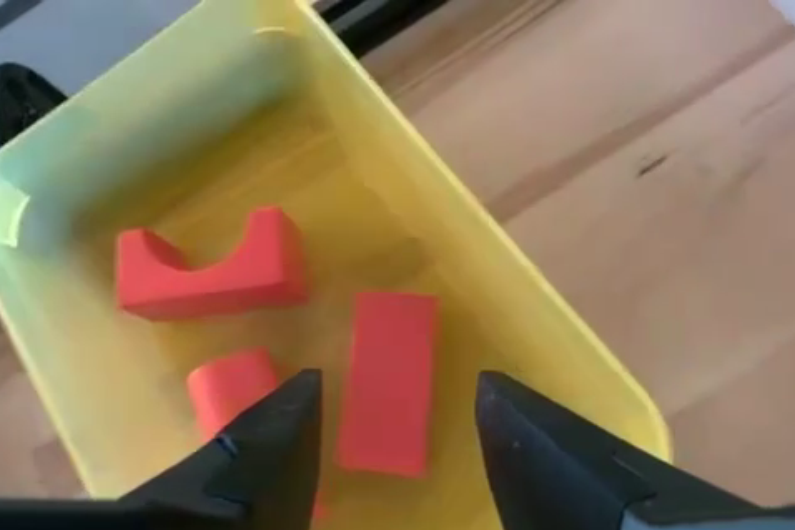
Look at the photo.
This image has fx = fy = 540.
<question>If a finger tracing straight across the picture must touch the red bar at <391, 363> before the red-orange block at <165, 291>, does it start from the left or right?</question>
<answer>Right</answer>
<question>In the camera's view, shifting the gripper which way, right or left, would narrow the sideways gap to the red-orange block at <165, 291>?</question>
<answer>Left</answer>
